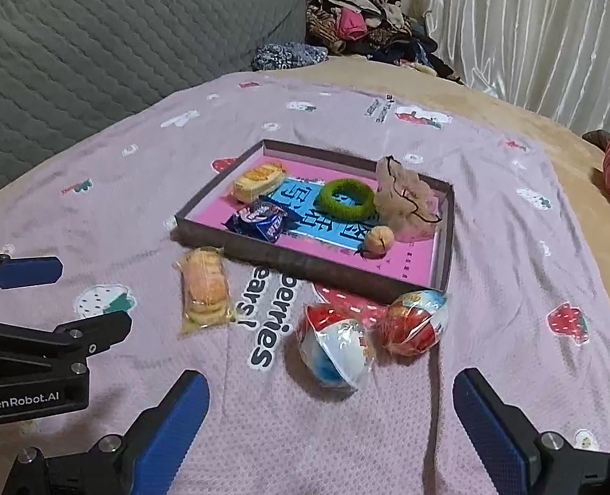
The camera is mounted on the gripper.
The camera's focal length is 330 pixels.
- further back: the spot at (365, 59) or the spot at (317, 159): spot at (365, 59)
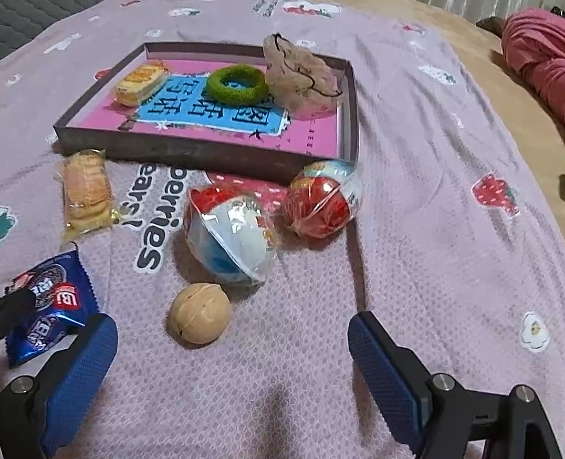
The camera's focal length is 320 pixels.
- further back: the spot at (45, 327) or the spot at (49, 132): spot at (49, 132)
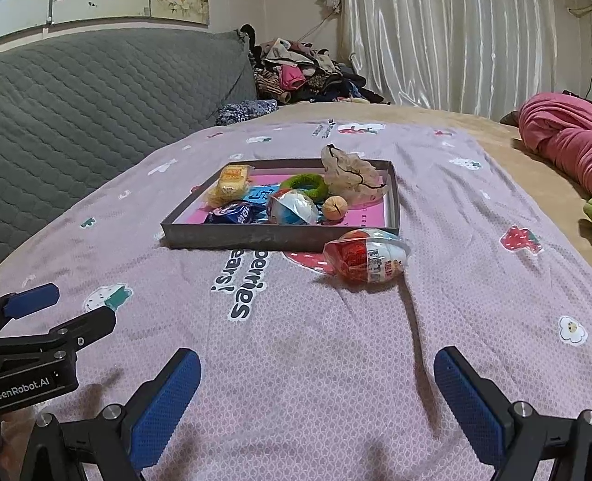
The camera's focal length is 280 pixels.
- further back: the spot at (147, 189) or the spot at (218, 58): spot at (218, 58)
